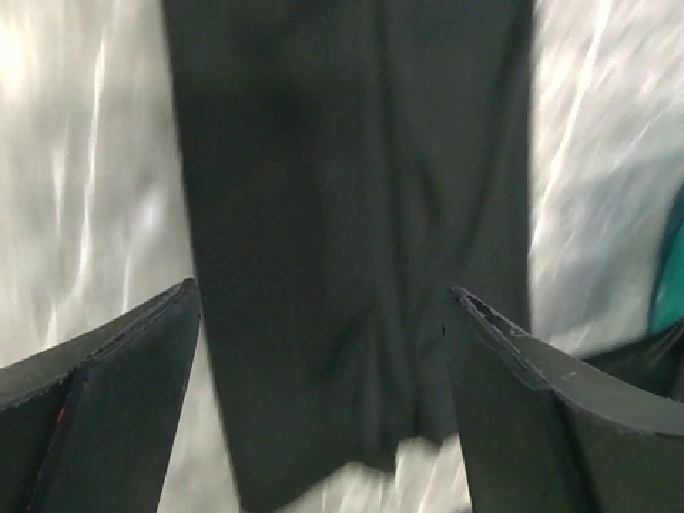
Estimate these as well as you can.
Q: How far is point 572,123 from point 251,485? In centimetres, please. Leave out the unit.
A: 31.2
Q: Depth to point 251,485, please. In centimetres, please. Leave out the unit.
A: 32.5
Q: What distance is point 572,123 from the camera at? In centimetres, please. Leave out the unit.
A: 38.0
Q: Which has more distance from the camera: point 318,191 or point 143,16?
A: point 318,191
